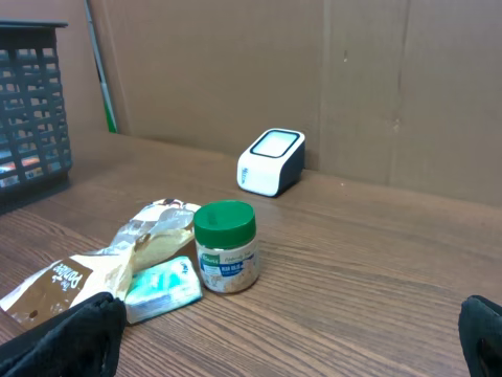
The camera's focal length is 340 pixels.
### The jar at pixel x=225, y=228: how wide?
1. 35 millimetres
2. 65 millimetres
2

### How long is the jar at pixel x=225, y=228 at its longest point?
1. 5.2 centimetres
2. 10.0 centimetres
2

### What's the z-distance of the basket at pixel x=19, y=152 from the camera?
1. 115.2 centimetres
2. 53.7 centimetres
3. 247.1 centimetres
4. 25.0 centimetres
2

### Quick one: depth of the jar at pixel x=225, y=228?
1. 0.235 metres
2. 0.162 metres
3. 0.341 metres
3

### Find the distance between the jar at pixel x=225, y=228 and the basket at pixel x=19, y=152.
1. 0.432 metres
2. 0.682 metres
1

